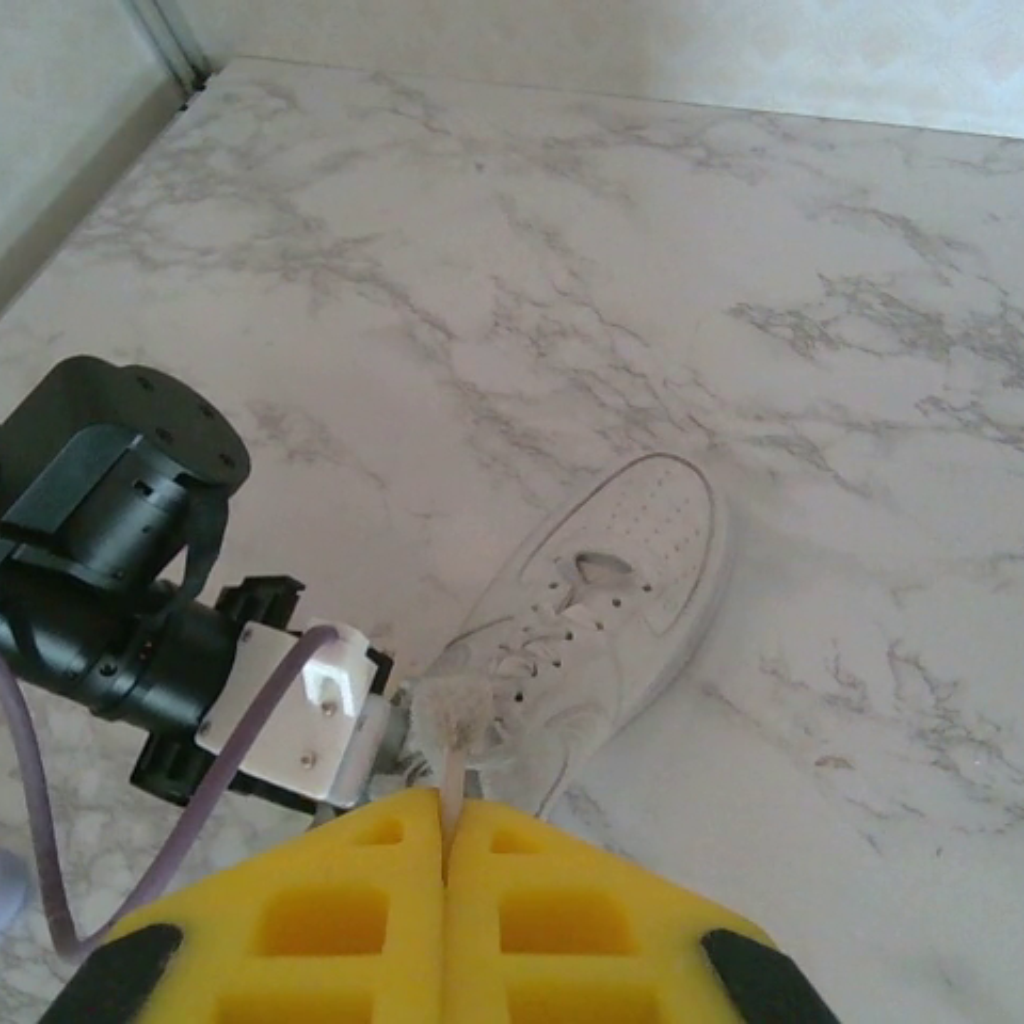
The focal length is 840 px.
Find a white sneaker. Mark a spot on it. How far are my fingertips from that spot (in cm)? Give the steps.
Where the fingertips would meet: at (446, 843), depth ≈ 9.3 cm
White sneaker: at (592, 619), depth ≈ 34.3 cm
Forward = object depth - fingertip depth = 34.3 - 9.3 = 25.0 cm
Right of the fingertips ≈ 6.1 cm
Down from the fingertips ≈ 0.5 cm
Total distance = √(forward² + right² + down²) = √(25.0² + 6.1² + 0.5²) = 25.7 cm
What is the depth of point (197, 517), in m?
0.280
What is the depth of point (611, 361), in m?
0.494
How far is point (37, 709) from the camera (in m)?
0.489
